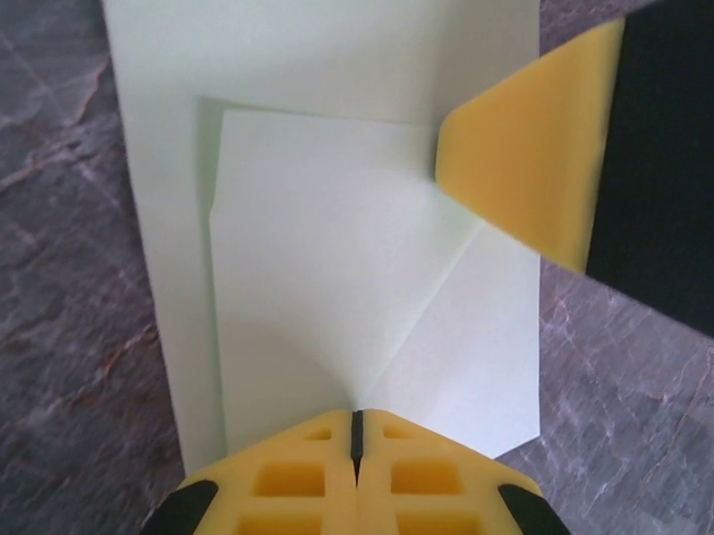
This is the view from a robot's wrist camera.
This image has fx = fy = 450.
The paper located at column 333, row 256 vs the spot at column 645, row 212: is the first one farther from the camera? Yes or no?
yes

Compare the spot at column 71, row 14 with the spot at column 537, row 365: which one is closer to the camera? Use a full sentence.
Between the spot at column 71, row 14 and the spot at column 537, row 365, the one that comes first in depth is the spot at column 71, row 14.

the depth at the spot at column 274, row 334? Use a full sentence.
Looking through the camera, the spot at column 274, row 334 is about 8.4 centimetres away.

Out of the spot at column 401, row 26 and the spot at column 564, row 436, which one is the farther away? Use a full sentence.
Between the spot at column 564, row 436 and the spot at column 401, row 26, the one that lies farther from the camera is the spot at column 564, row 436.

Is the spot at column 36, row 481 less than 12 centimetres out from the lens? Yes or no?
yes

How far from the paper located at column 333, row 256 is the spot at column 401, row 26? Use a full sentence.
Going straight from the spot at column 401, row 26 to the paper located at column 333, row 256 covers 4.8 centimetres.

